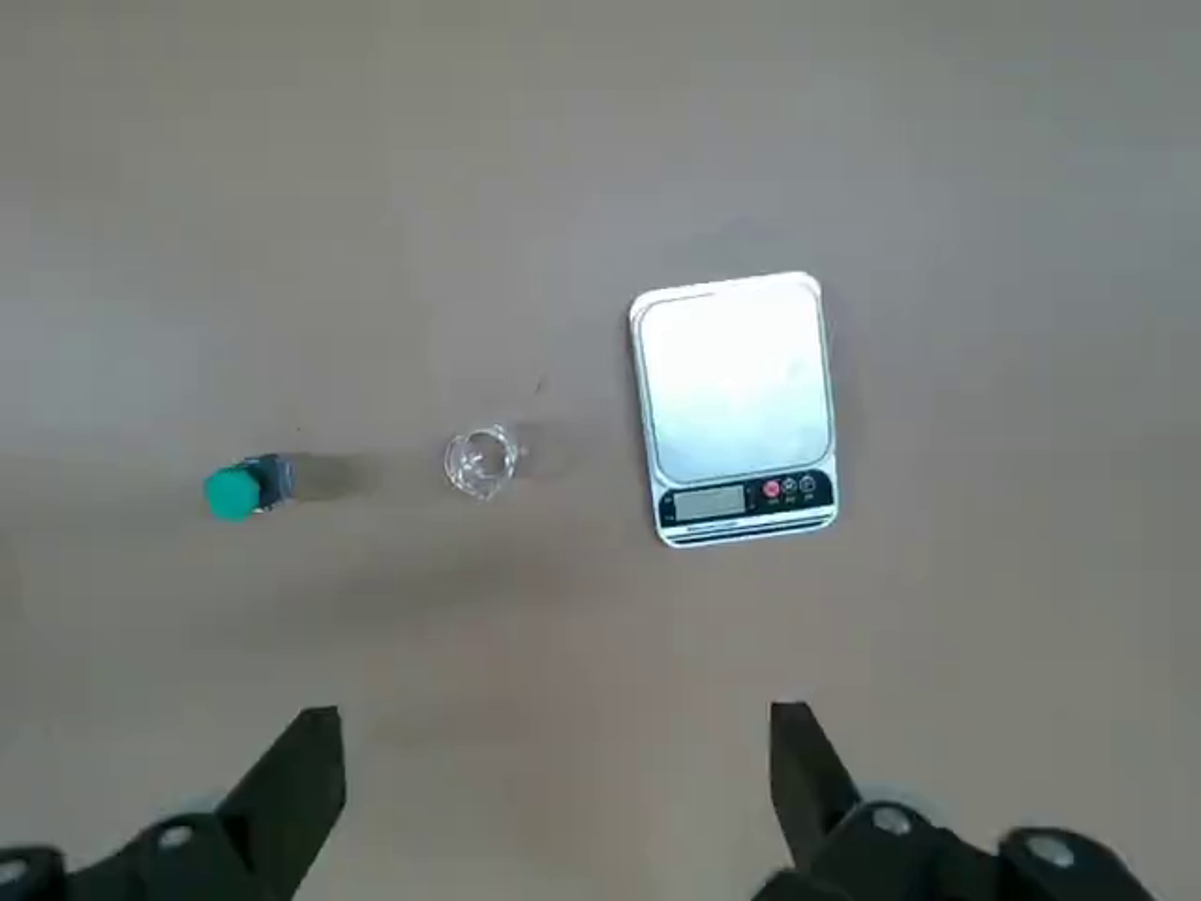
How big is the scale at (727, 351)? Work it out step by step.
Actual span: about 20.1 cm
Opposite edges: (721, 283), (753, 538)
Apparent span = sqrt((753 - 721)^2 + (538 - 283)^2) = 257 px
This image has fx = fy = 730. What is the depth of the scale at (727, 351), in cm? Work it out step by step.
Distance = focal length * actual span / apparent span = 730 * 20.1 / 257 = 57.1 cm
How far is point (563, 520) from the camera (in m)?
0.595
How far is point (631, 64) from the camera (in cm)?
54.4
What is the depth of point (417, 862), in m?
0.634
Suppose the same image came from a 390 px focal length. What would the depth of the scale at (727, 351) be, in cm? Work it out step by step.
Distance = focal length * actual span / apparent span = 390 * 20.1 / 257 = 30.5 cm
